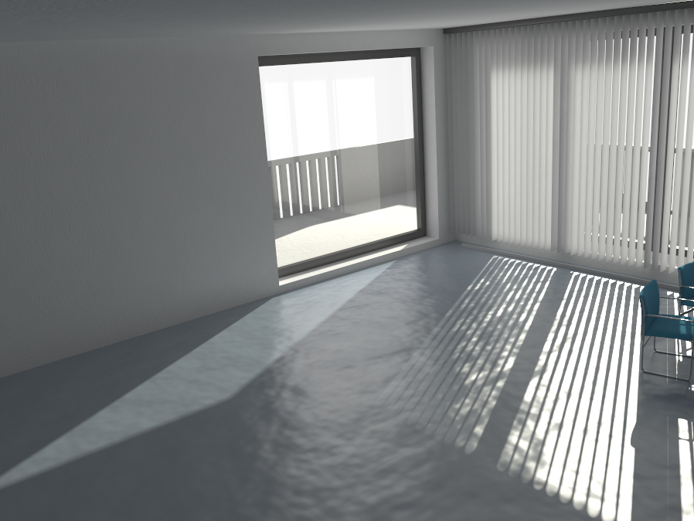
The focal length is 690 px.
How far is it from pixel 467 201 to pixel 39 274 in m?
6.10

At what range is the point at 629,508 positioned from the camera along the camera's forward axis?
14.2 feet

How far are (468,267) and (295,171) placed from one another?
8.85 feet

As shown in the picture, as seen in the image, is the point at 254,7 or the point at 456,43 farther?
the point at 456,43

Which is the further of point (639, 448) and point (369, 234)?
point (369, 234)

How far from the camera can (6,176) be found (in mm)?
6543

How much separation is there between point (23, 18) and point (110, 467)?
3200mm

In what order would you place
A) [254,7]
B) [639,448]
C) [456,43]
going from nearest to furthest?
1. [254,7]
2. [639,448]
3. [456,43]

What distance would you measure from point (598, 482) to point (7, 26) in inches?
201

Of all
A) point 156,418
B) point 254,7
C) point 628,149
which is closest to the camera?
point 254,7

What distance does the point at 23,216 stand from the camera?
6705 mm

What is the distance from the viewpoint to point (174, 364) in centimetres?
689

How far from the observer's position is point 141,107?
7274mm

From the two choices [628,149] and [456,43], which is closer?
[628,149]

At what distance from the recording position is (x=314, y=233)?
9.49 metres

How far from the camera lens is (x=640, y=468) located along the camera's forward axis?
472 cm

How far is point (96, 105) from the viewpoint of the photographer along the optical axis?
697 centimetres

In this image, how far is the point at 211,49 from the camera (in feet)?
25.2

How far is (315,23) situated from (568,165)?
3987mm

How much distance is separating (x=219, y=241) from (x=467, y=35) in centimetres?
458

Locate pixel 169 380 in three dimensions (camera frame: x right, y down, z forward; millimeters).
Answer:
(-1694, 1147, 6527)

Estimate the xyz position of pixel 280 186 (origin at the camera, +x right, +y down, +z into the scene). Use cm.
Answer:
(-87, -97, 899)

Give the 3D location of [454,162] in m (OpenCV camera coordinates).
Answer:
(1.62, -1.47, 10.32)
